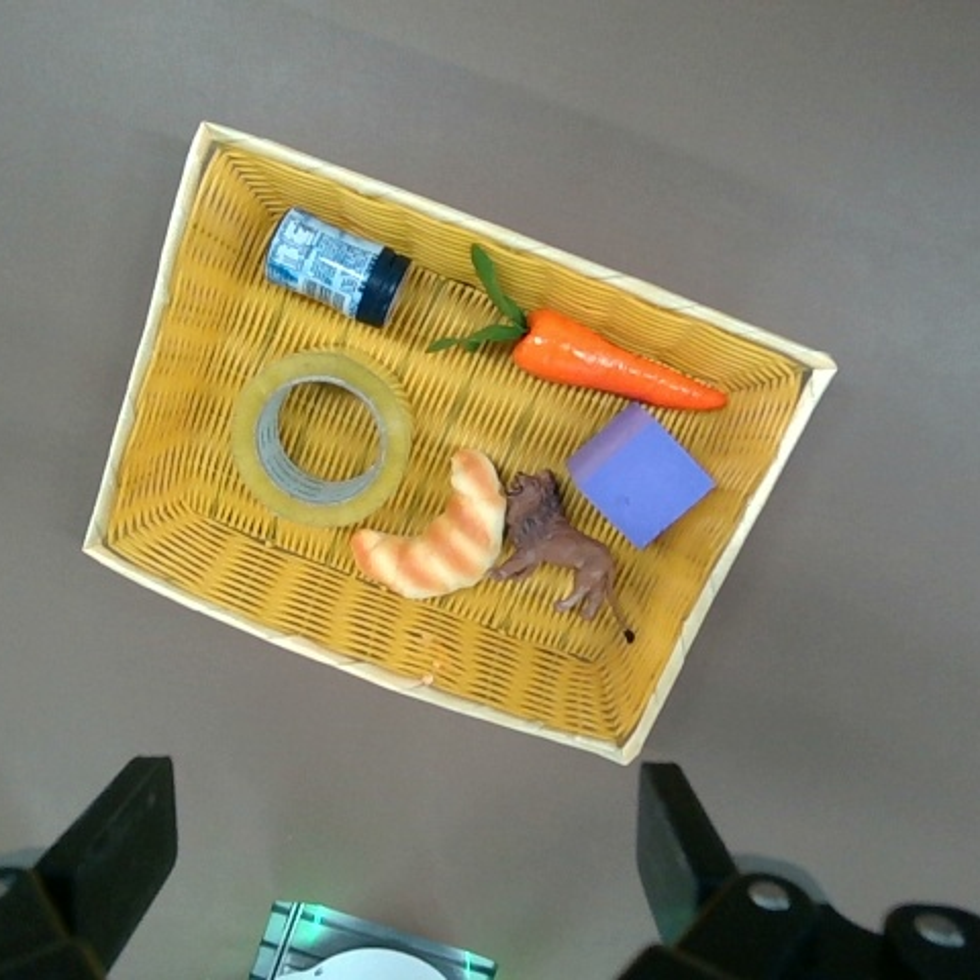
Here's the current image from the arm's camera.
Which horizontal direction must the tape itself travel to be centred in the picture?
right

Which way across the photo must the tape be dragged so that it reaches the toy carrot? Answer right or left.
right

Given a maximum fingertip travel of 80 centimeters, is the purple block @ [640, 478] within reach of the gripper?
Yep.

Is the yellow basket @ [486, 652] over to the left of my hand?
Nope.

